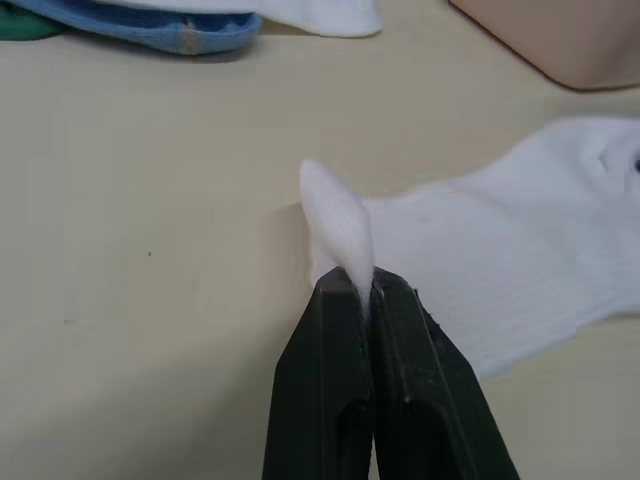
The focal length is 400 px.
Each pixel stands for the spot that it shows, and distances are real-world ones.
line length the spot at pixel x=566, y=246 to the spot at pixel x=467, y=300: 5.7 centimetres
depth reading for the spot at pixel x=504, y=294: 12.1 centimetres
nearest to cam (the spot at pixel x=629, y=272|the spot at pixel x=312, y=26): the spot at pixel x=629, y=272
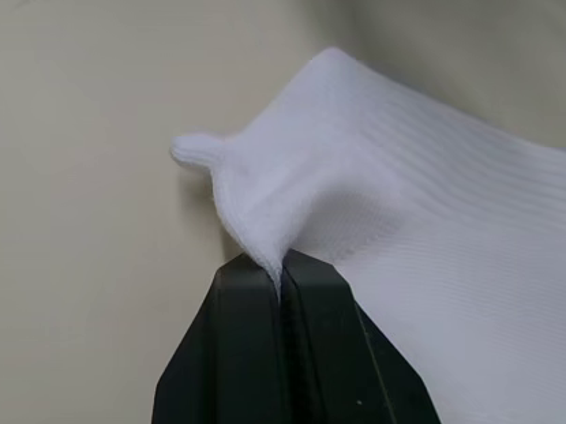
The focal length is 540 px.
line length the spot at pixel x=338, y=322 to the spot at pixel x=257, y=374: 1.4 centimetres
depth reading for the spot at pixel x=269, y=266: 8.1 centimetres
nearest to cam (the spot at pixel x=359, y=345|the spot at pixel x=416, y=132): the spot at pixel x=359, y=345
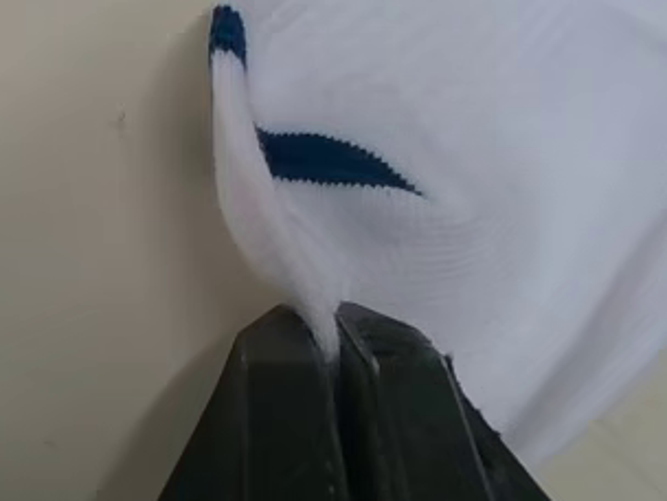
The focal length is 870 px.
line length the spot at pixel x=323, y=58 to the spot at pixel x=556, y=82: 3.7 centimetres
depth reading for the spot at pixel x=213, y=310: 10.6 centimetres
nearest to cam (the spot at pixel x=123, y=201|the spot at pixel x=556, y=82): the spot at pixel x=123, y=201
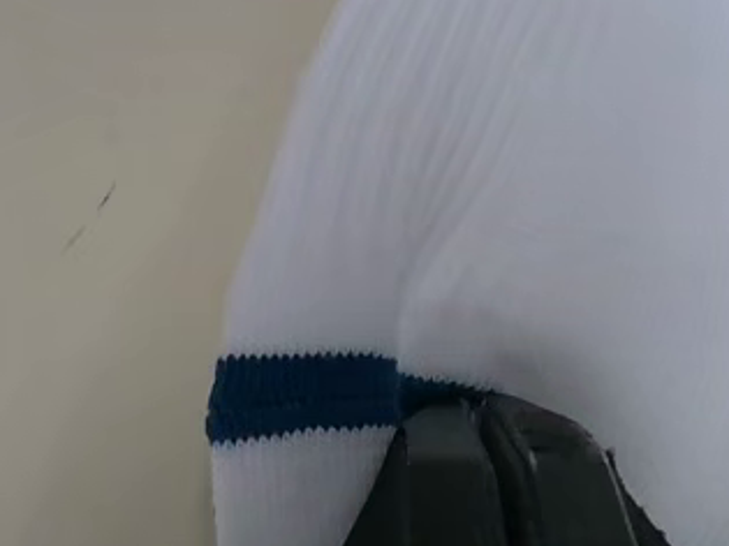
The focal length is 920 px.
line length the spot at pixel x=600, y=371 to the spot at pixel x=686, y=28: 4.6 centimetres
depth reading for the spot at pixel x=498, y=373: 9.3 centimetres
